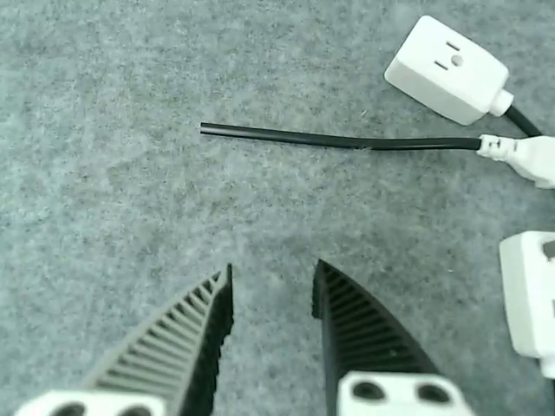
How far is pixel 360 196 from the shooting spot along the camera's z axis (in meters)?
0.148

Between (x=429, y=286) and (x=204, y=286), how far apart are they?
0.086 m

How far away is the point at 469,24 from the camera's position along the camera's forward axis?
15.6 centimetres

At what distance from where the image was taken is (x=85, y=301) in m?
0.142

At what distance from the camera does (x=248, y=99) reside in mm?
154

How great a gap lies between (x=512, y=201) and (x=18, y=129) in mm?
190

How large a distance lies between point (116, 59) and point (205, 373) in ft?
0.415

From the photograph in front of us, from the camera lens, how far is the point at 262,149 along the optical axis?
14.9 cm

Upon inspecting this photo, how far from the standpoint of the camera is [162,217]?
14.6cm

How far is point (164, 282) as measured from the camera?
0.143 metres

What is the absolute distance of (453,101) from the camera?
145mm

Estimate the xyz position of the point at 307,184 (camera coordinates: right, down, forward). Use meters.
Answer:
(0.014, -0.008, 0.147)

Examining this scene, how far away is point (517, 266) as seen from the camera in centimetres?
14.0

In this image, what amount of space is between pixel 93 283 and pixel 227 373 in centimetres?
5.8

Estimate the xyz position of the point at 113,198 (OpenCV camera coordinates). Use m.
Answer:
(-0.058, -0.002, 0.148)

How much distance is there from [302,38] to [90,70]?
0.278 ft

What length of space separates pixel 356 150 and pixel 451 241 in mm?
49

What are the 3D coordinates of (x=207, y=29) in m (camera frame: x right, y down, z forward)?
(-0.025, -0.071, 0.160)
